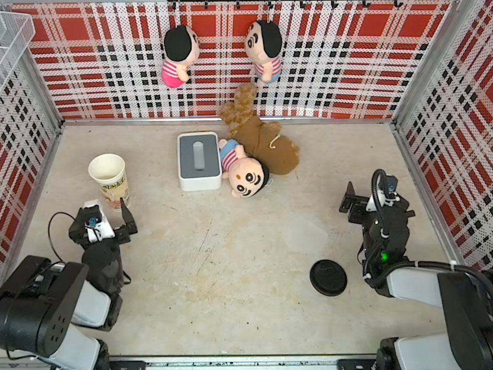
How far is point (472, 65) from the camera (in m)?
0.93
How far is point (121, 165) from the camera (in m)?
0.91
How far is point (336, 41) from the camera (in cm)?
106.1
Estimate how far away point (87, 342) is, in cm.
62.4
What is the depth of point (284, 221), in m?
1.01
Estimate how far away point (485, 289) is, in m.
0.50
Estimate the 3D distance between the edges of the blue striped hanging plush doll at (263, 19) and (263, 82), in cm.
16.1
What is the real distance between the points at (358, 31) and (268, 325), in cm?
82.4
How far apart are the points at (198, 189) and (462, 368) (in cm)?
71.2
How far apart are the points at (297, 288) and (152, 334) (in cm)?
35.8
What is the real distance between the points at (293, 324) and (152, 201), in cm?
48.9
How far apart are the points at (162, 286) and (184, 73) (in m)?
0.56
